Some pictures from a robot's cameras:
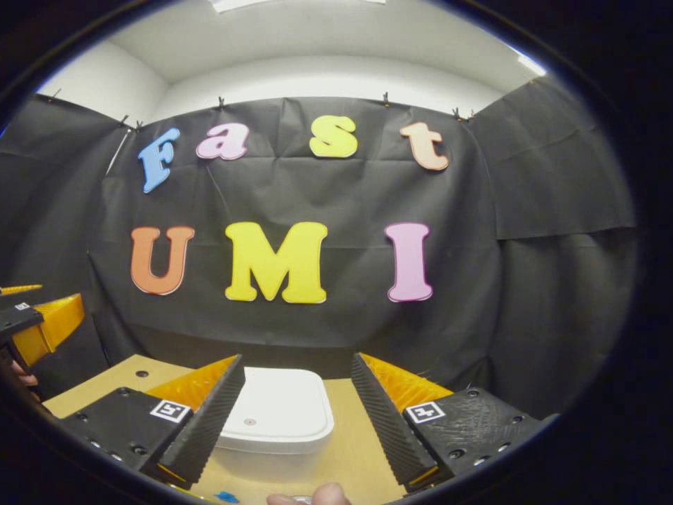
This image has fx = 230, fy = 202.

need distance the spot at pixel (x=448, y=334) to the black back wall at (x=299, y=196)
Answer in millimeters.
832
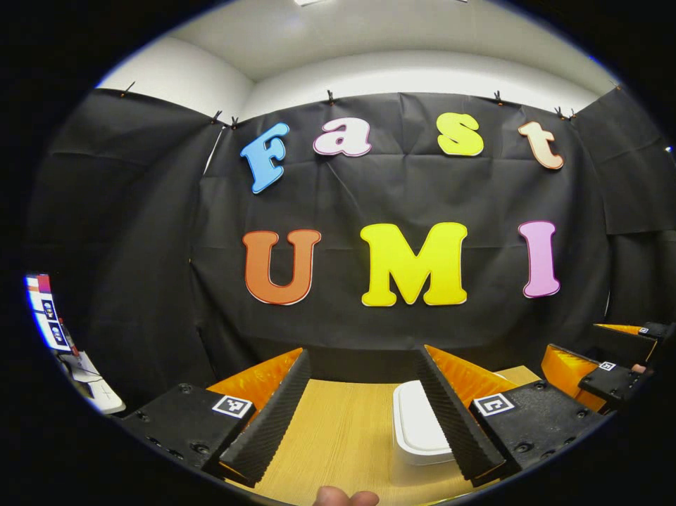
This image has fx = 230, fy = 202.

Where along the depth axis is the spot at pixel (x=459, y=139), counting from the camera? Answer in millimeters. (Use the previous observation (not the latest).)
817
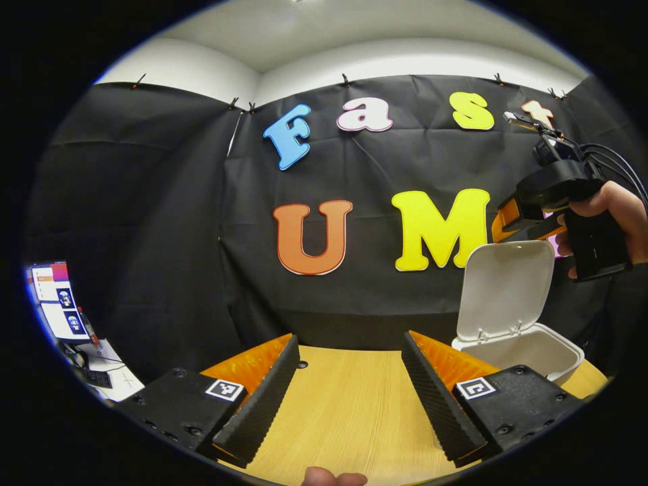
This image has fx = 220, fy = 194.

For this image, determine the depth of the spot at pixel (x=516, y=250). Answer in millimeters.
236
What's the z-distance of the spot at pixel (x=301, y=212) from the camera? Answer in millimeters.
796
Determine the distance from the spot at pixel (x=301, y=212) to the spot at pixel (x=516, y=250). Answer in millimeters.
692
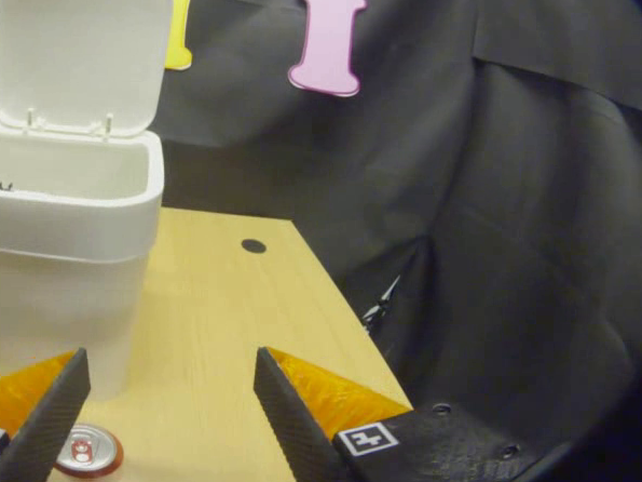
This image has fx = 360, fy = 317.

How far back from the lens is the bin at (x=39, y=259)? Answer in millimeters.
157
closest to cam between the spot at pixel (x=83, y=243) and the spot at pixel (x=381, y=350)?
spot at pixel (x=83, y=243)
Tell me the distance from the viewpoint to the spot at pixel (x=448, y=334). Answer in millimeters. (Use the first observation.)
753
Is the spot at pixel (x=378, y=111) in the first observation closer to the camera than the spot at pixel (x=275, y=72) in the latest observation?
No.
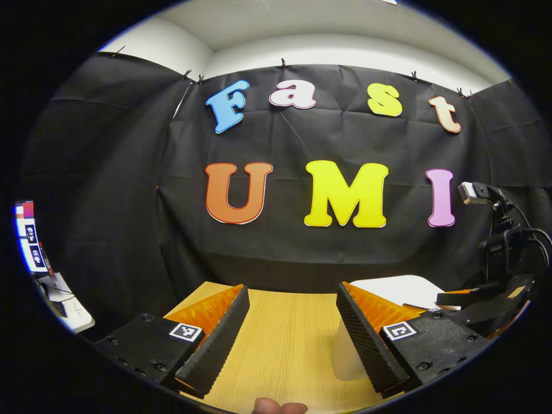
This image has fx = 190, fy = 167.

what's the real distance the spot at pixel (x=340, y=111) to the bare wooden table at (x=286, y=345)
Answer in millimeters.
961
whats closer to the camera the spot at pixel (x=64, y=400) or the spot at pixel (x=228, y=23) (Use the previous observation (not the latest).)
spot at pixel (x=64, y=400)
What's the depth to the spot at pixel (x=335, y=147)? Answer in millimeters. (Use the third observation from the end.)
767
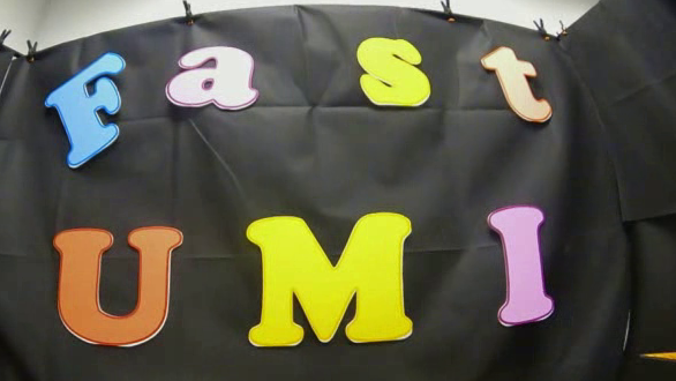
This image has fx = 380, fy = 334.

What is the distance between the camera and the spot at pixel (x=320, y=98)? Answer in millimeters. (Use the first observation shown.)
838
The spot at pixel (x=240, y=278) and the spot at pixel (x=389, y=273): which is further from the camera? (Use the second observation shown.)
spot at pixel (x=240, y=278)
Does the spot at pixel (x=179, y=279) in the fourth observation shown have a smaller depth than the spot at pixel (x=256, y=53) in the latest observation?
Yes.
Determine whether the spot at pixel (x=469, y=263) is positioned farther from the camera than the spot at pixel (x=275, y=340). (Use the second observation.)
No.
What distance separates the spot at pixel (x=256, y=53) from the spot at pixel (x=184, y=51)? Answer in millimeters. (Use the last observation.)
196
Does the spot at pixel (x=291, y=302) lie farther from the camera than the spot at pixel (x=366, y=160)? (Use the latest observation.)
No.
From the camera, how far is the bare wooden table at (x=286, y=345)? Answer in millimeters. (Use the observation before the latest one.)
355
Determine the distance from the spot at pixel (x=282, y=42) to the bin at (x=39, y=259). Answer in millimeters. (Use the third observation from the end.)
692
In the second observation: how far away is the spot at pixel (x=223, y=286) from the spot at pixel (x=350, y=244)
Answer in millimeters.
522
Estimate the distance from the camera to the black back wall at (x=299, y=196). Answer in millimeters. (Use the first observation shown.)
778
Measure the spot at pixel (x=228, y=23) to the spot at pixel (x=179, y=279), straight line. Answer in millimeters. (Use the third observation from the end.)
597
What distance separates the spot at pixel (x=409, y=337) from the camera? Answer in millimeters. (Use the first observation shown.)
762
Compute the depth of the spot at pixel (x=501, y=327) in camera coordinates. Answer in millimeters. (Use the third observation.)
253
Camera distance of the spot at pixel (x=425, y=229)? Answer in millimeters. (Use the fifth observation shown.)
588
